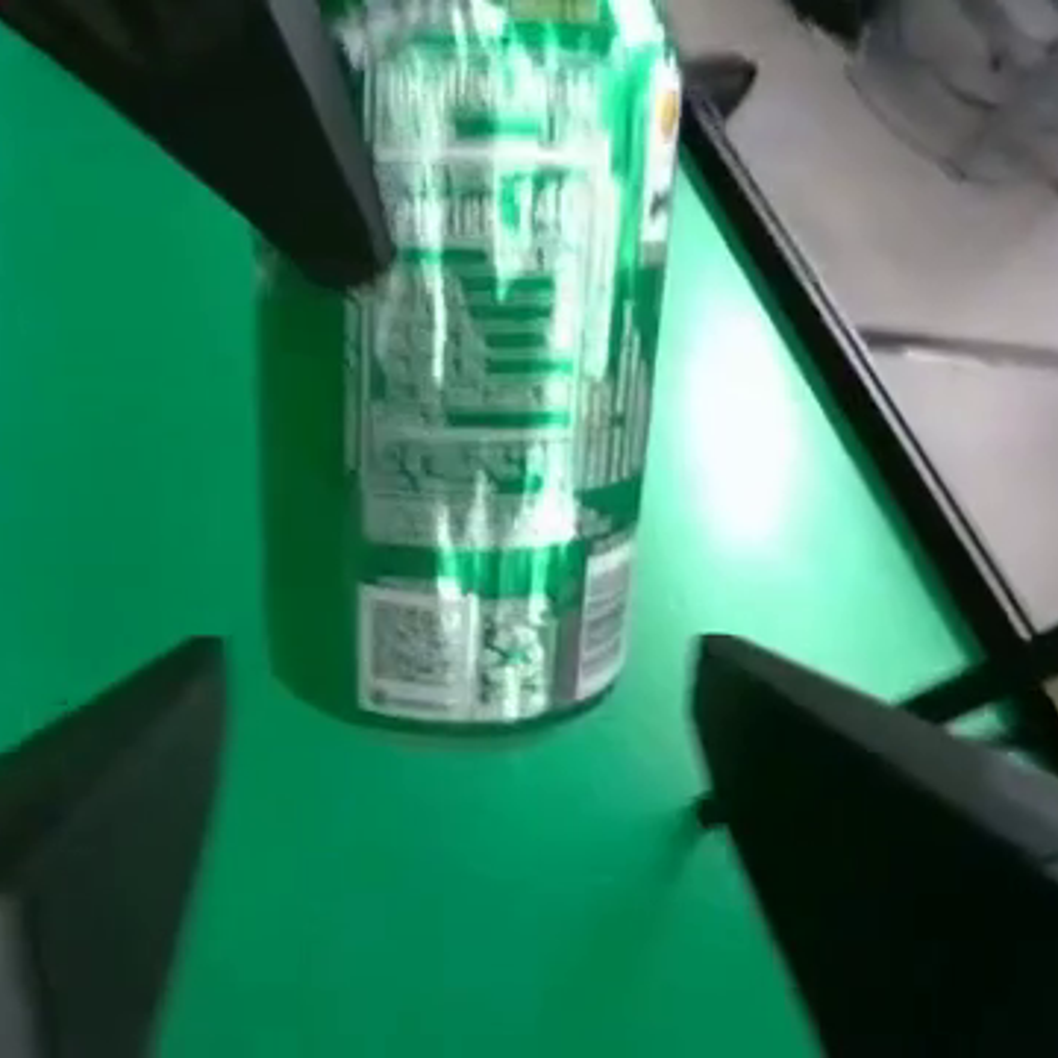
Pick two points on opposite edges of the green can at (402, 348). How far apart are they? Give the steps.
True size: about 5.8 cm
Edges: (265, 335), (651, 374)
Size in pixels = sqrt((651 - 265)^2 + (374 - 335)^2) = 388 px
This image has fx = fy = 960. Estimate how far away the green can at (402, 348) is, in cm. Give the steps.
Distance from the camera = focal length * true size / size in pixels = 960 * 5.8 / 388 = 14.4 cm
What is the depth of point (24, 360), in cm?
33.7
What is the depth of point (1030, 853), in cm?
6.1
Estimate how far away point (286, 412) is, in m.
0.143
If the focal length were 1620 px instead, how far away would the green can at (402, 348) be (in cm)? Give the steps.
Distance from the camera = focal length * true size / size in pixels = 1620 * 5.8 / 388 = 24.2 cm
